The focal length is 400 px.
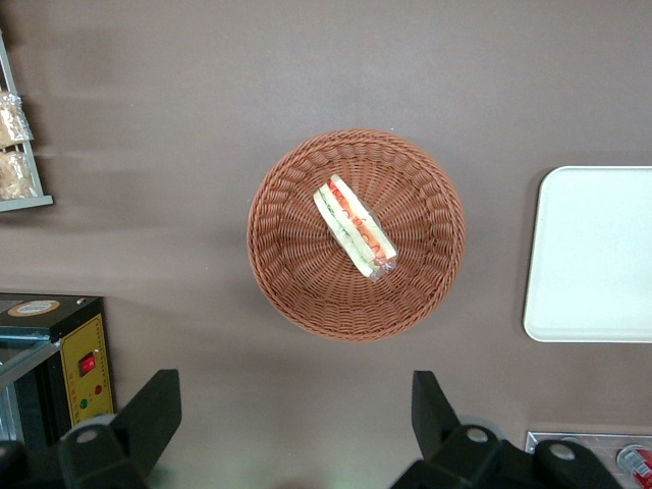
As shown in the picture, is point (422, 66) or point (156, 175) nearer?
point (422, 66)

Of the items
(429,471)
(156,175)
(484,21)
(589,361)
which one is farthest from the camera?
(589,361)

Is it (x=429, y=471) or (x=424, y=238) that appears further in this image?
(x=424, y=238)

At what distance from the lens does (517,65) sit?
52.3cm

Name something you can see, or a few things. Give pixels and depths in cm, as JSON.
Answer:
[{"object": "basket", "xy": [280, 295], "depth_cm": 56.8}]

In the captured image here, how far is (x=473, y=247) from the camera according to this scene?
1.919ft

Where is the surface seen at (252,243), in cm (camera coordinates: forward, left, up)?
(54.1, 10.5, 0.8)

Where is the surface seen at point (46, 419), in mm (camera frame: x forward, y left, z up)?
(529, 380, -228)

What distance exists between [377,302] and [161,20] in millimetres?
493

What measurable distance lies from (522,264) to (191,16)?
58.3cm

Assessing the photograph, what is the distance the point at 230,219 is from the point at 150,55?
0.814ft

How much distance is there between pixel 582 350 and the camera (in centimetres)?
61.8

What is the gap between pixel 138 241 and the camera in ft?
1.986

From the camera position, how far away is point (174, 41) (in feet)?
1.751

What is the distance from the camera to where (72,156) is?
577 mm

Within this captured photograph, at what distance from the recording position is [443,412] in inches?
4.57

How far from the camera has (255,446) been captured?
68.6cm

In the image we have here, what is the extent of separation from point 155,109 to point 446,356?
0.574 m
